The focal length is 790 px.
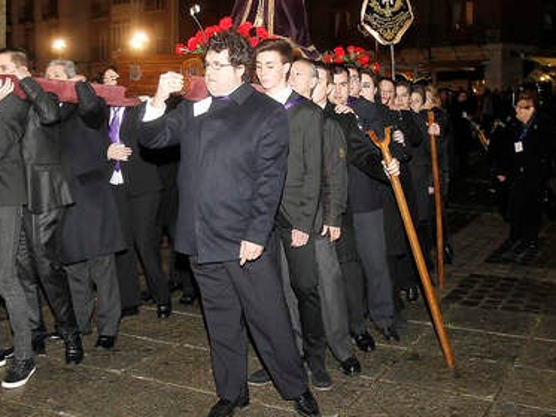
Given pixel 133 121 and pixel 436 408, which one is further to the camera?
pixel 133 121

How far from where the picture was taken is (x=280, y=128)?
4.19 m

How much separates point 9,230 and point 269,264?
1.63m

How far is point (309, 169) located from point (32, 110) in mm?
1782

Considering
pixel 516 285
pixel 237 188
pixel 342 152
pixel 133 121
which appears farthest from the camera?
pixel 516 285

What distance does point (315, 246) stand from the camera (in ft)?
16.2

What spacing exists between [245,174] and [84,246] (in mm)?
1708

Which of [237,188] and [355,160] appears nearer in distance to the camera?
[237,188]

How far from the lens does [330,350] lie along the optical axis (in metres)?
5.34

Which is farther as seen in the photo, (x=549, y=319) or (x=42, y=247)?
(x=549, y=319)

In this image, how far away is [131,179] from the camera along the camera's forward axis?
6294 mm

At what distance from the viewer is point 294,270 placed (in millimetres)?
4751

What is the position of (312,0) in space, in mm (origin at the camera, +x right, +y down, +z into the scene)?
(1662, -10133, 37813)

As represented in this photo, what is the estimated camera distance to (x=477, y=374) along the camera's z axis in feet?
16.7

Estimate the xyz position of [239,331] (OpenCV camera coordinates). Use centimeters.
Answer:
(-22, 67, 437)

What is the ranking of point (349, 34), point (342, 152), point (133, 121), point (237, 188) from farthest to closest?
point (349, 34)
point (133, 121)
point (342, 152)
point (237, 188)

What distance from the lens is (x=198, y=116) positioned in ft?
14.2

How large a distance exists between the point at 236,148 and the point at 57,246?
5.70 ft

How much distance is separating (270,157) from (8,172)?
1648 mm

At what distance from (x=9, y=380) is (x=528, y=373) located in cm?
318

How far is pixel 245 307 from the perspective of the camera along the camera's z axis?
434 cm

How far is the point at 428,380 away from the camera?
4951 millimetres

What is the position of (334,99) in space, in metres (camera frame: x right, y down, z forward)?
(0.40, -0.78, 5.60)
